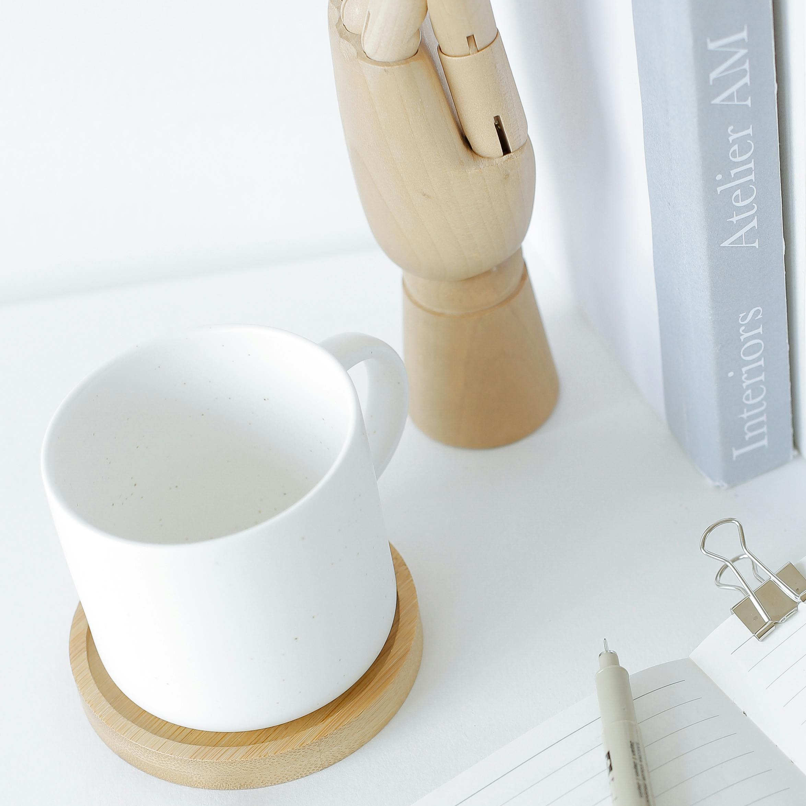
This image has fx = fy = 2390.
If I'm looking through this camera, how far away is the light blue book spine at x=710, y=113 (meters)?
approx. 0.60 m
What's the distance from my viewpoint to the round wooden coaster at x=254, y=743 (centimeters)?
approx. 61 cm
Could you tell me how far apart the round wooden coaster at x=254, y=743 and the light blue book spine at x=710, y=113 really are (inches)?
approx. 8 in
